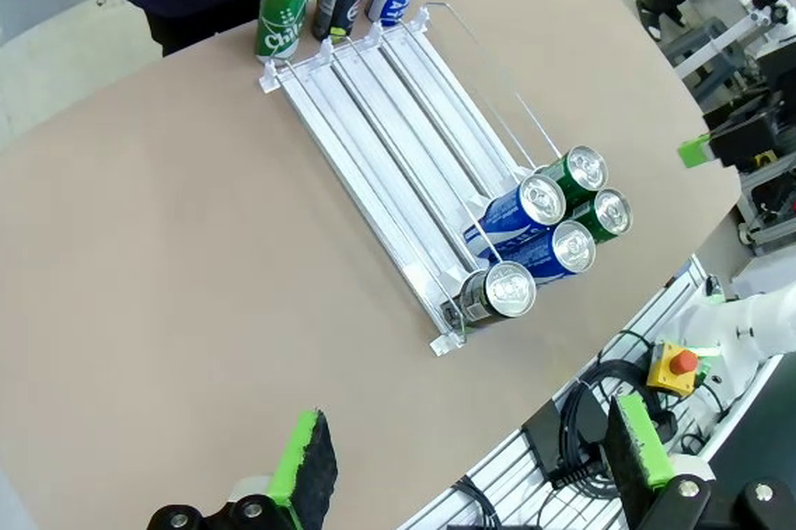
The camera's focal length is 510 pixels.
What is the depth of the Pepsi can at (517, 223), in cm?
52.0
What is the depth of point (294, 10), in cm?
47.1
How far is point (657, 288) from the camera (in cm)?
69.9
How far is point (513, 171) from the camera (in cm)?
63.8
